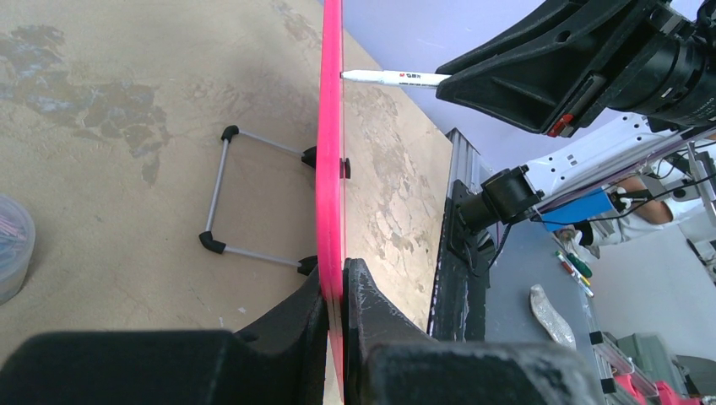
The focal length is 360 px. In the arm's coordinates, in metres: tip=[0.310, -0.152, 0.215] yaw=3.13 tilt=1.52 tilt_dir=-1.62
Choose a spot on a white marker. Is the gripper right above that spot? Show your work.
White marker: at (388, 78)
Spot straight below the gripper: (184, 369)
Error right in the picture: about 0.024 m
Error up in the picture: about 0.149 m
Picture right, in the arm's axes = (cos(yaw), sin(yaw)) = (cos(3.13), sin(3.13)) = (-1.000, 0.012)
Picture up, in the arm's axes = (-sin(yaw), cos(yaw)) = (-0.012, -1.000)
Move = error right * picture right + error up * picture up = 0.024 * (-1.000, 0.012) + 0.149 * (-0.012, -1.000) = (-0.026, -0.149) m
Target = tip + move = (0.310, -0.152) + (-0.026, -0.149) = (0.284, -0.301) m
Distance to move = sqrt((-0.026)^2 + (-0.149)^2) = 0.151 m
Lined up (within 0.02 m)? 0.151 >= 0.02, so no
